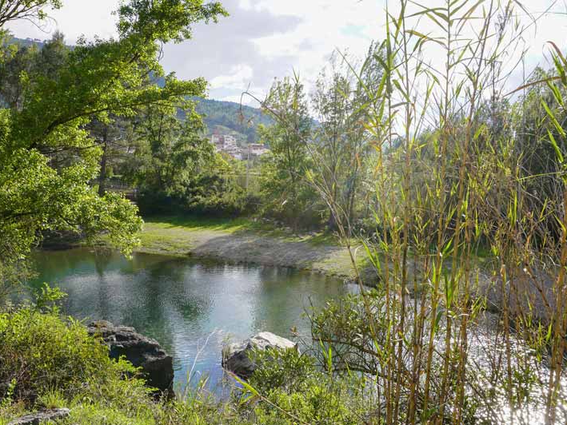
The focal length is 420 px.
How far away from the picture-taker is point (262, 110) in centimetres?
148

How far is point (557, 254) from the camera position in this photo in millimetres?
1515

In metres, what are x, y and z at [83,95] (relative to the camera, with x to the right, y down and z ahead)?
(-3.40, -1.99, 6.78)

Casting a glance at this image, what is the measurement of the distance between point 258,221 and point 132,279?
30.7 feet

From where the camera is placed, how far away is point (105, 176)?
20.6 m

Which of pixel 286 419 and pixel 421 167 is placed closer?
pixel 421 167

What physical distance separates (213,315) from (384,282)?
7.66m

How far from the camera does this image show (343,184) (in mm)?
1557

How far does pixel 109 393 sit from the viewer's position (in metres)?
3.23

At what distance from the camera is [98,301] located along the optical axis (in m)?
9.20

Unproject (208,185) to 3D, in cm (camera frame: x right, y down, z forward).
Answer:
(-416, -147, 2257)

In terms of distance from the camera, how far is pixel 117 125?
70.7 feet

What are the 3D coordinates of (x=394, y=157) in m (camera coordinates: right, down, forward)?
(0.36, -0.18, 1.39)

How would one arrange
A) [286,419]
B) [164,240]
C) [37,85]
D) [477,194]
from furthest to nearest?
[164,240], [37,85], [286,419], [477,194]

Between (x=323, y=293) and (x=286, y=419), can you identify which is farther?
(x=323, y=293)

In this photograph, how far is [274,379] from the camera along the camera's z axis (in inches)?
142

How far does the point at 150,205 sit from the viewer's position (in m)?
22.5

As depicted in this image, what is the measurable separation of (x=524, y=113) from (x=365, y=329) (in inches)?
58.7

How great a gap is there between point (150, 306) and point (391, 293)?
8306 millimetres

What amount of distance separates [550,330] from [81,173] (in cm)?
672

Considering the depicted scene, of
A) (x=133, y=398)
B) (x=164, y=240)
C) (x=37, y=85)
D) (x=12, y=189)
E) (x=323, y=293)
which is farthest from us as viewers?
(x=164, y=240)

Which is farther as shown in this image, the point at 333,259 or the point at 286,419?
the point at 333,259

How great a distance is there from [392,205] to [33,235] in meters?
7.25
